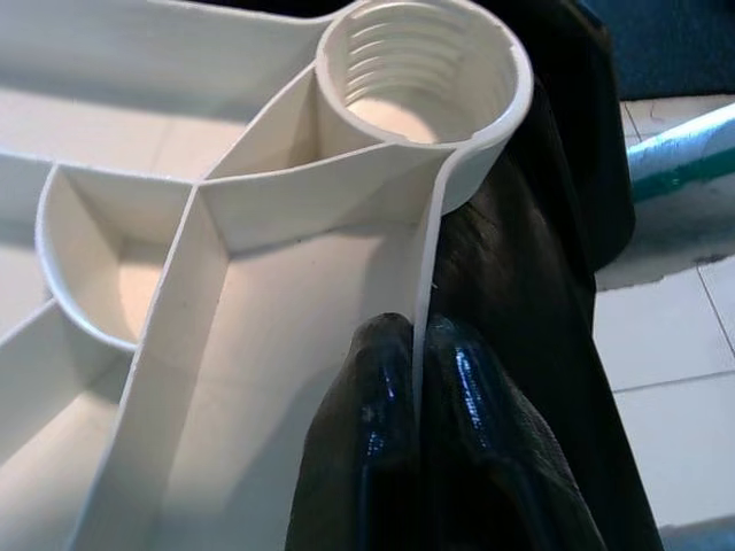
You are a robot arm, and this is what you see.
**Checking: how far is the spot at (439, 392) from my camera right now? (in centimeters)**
Around 7.0 centimeters.

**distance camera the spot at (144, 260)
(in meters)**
Around 0.126 meters.

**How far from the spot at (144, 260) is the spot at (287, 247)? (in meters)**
Around 0.039 meters.

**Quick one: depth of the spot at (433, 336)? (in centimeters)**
Around 7.2 centimeters.

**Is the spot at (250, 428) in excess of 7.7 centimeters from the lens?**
Yes.

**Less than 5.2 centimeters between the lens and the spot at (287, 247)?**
No.

